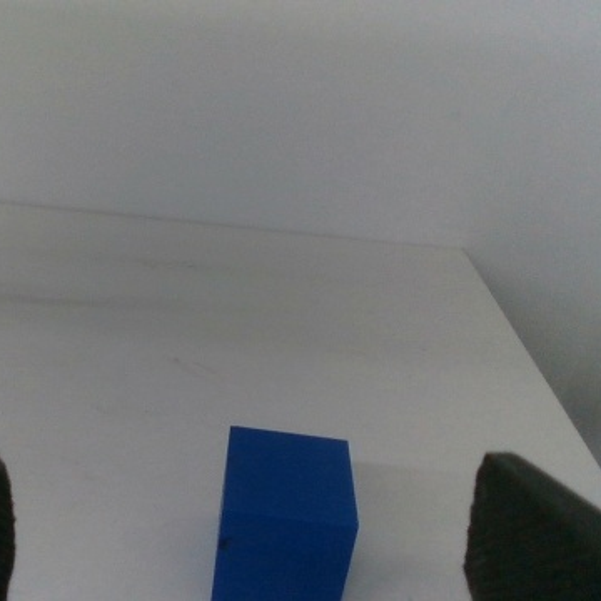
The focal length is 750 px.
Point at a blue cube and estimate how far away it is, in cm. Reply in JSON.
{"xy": [289, 511], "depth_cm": 26.5}
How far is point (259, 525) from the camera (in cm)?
26.4
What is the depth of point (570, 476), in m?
0.374
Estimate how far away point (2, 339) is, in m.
0.450
